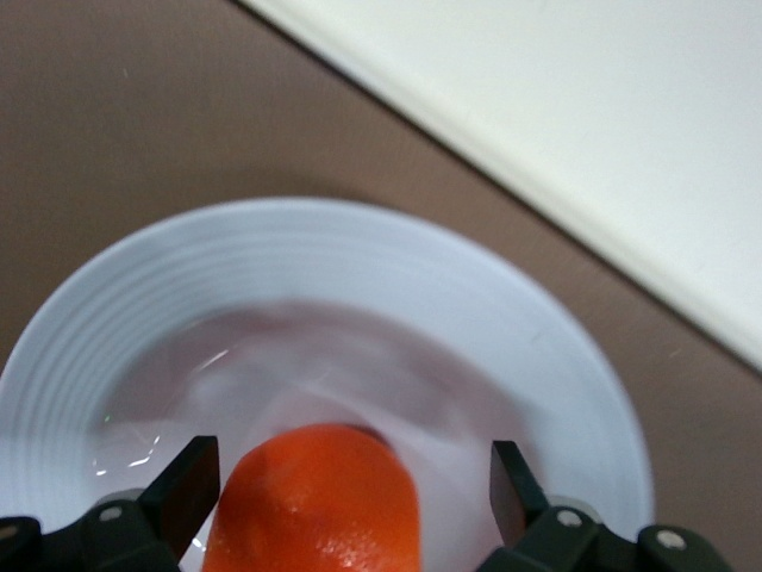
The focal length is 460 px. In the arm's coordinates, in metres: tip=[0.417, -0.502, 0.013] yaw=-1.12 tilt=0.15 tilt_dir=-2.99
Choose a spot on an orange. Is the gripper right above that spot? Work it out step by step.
Orange: at (316, 499)
Spot straight below the gripper: (355, 465)
Error right in the picture ≈ -0.008 m
Error up in the picture ≈ 0.011 m, after correcting for the viewing angle (in raw pixels, the point is below the landing spot)
Picture right, in the arm's axes = (cos(yaw), sin(yaw)) = (cos(-1.12), sin(-1.12)) = (0.436, -0.900)
Picture up, in the arm's axes = (-sin(yaw), cos(yaw)) = (0.900, 0.436)
Move = error right × picture right + error up × picture up = -0.008 × (0.436, -0.900) + 0.011 × (0.900, 0.436) = (0.006, 0.012) m
Target = tip + move = (0.417, -0.502) + (0.006, 0.012) = (0.423, -0.490) m
Distance to move = √(0.006² + 0.012²) = 0.013 m
Lined up (within 0.02 m)? 0.013 < 0.02, so yes
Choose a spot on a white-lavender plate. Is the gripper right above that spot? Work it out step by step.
White-lavender plate: at (357, 255)
Spot straight below the gripper: (355, 465)
Error right in the picture ≈ 0.003 m
Error up in the picture ≈ 0.076 m
Picture right, in the arm's axes = (cos(yaw), sin(yaw)) = (cos(-1.12), sin(-1.12)) = (0.436, -0.900)
Picture up, in the arm's axes = (-sin(yaw), cos(yaw)) = (0.900, 0.436)
Move = error right × picture right + error up × picture up = 0.003 × (0.436, -0.900) + 0.076 × (0.900, 0.436) = (0.070, 0.030) m
Target = tip + move = (0.417, -0.502) + (0.070, 0.030) = (0.487, -0.472) m
Distance to move = √(0.070² + 0.030²) = 0.076 m
Lined up (within 0.02 m)? 0.076 ≥ 0.02, so no
